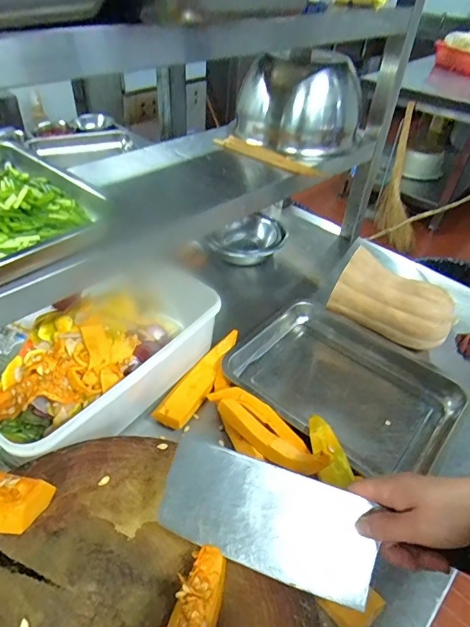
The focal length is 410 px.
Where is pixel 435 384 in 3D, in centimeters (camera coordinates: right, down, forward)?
(34.1, 12.1, 69.6)

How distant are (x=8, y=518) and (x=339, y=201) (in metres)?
1.319

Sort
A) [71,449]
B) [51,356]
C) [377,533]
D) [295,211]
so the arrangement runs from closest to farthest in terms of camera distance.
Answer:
[377,533] → [71,449] → [51,356] → [295,211]

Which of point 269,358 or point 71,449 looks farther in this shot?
point 269,358

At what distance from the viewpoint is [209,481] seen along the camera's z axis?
1.348ft

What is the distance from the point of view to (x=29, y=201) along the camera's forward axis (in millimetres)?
543

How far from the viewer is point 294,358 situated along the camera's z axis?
0.771m

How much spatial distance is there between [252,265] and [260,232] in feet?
0.322

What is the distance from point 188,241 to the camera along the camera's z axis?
742 millimetres

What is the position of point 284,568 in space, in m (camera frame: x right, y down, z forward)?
(0.046, 0.235, 0.378)

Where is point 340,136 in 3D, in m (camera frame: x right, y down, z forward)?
(0.227, -0.382, 0.883)

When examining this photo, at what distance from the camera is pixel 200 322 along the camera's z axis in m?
0.689

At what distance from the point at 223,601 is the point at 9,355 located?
469 mm

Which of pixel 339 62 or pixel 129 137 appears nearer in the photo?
pixel 339 62

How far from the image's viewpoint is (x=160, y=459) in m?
0.487

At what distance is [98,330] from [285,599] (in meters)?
0.441

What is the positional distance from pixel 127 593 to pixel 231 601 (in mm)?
99

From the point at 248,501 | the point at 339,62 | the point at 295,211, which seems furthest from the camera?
the point at 295,211

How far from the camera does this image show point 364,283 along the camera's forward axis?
29.85 inches

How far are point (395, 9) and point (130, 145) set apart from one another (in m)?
1.090

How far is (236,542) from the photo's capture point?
1.291 feet

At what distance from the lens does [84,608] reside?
37.8cm

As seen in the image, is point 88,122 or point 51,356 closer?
point 51,356
